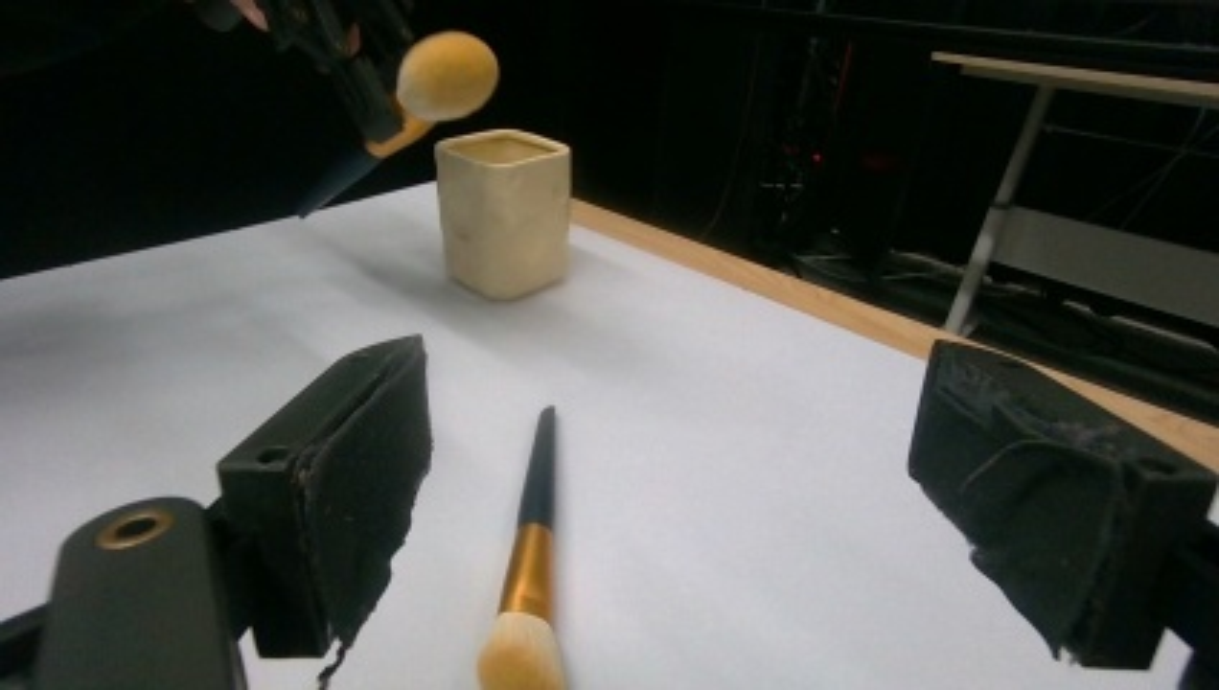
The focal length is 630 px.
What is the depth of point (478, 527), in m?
0.297
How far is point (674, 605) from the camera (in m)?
0.266
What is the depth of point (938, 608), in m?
0.270
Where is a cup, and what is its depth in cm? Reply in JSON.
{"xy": [530, 176], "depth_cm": 44.0}
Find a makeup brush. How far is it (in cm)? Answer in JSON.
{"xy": [518, 659], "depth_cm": 22.1}
